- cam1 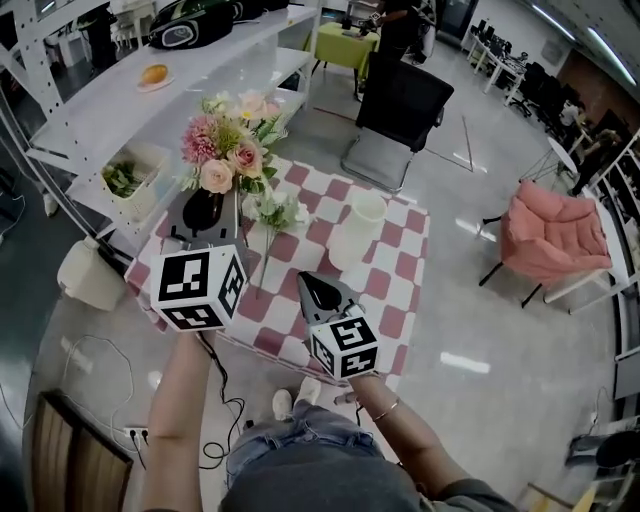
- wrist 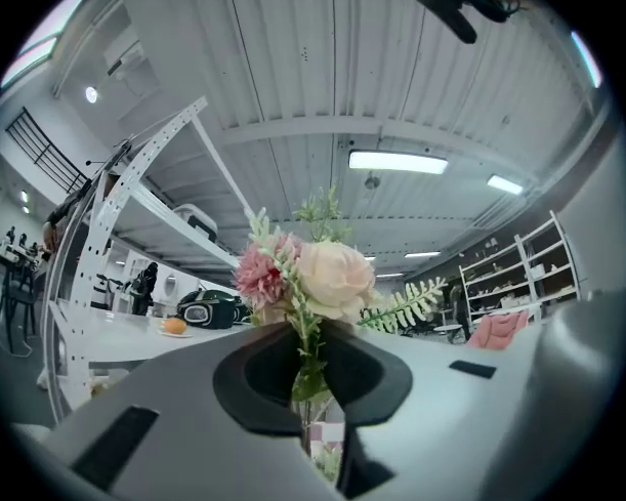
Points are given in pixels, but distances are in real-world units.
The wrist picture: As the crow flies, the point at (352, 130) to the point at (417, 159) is 0.75 m.
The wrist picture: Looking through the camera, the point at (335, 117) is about 1.23 m away.
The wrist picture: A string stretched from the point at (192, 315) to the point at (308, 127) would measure 1.81 m.
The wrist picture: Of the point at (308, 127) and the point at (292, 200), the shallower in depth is the point at (308, 127).
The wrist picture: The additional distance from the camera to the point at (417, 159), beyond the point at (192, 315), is 0.57 m.
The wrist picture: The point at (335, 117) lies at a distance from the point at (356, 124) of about 0.22 m.
